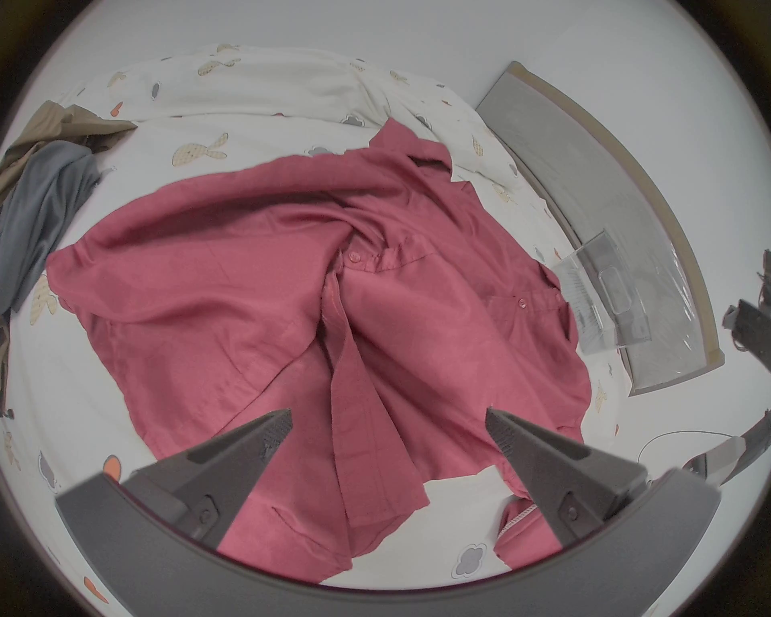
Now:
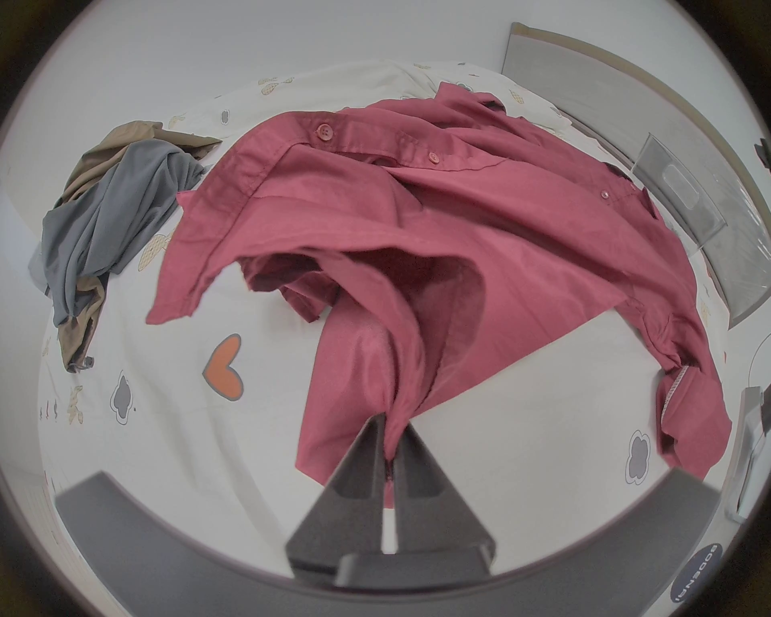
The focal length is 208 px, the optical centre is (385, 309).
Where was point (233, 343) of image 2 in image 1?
[115, 464]
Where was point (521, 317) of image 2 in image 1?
[355, 487]
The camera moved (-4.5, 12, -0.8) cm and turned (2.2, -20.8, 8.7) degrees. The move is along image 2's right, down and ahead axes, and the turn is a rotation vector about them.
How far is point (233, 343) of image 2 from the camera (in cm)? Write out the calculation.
Same point in image 1: (115, 464)
Lens distortion: too large to triangulate
Estimated depth ≈ 11.4 cm
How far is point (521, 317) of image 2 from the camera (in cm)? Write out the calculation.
Same point in image 1: (355, 487)
Lens distortion: too large to triangulate
Estimated depth ≈ 11.5 cm
